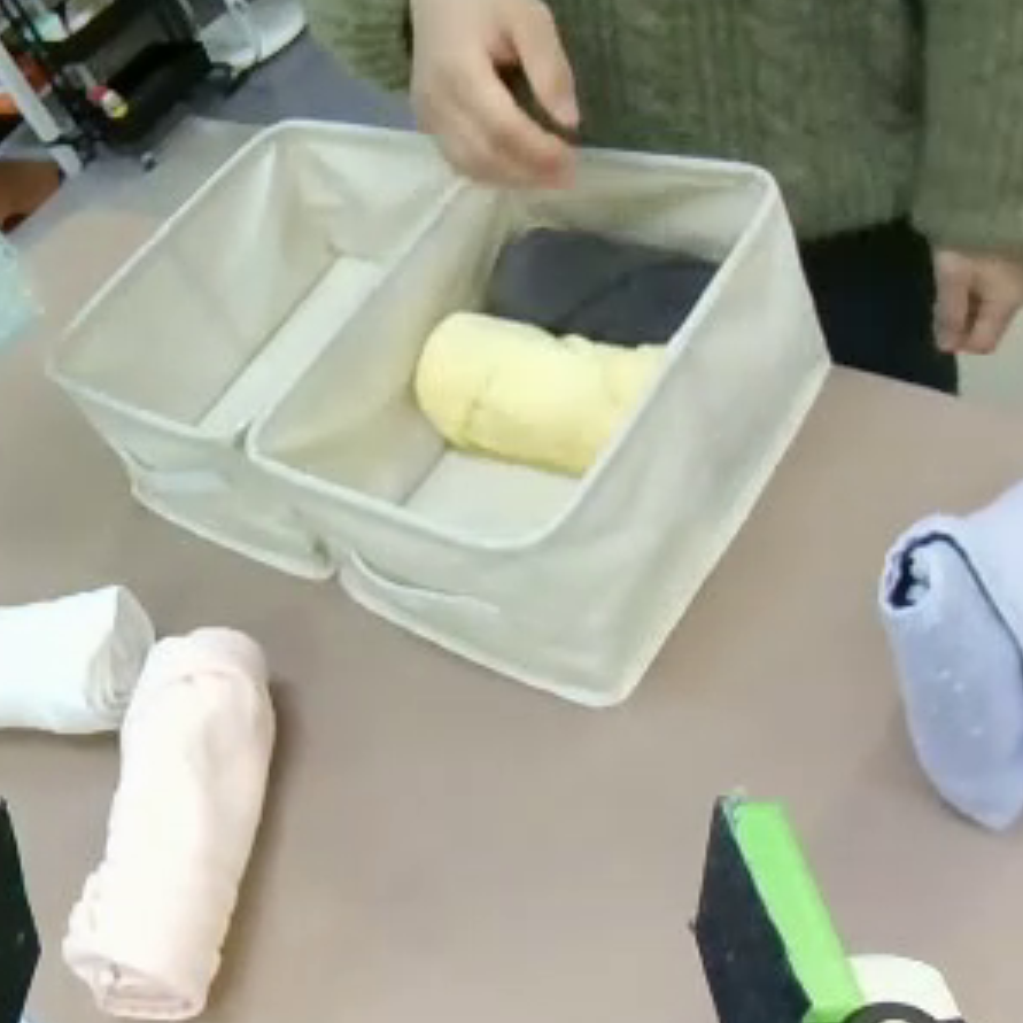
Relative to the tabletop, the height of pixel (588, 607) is 8.3 centimetres.
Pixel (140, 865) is 8.0 centimetres above the tabletop.
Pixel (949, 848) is 0.0 centimetres above the tabletop.
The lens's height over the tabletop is 57.7 centimetres.
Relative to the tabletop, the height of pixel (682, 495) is 7.3 centimetres.
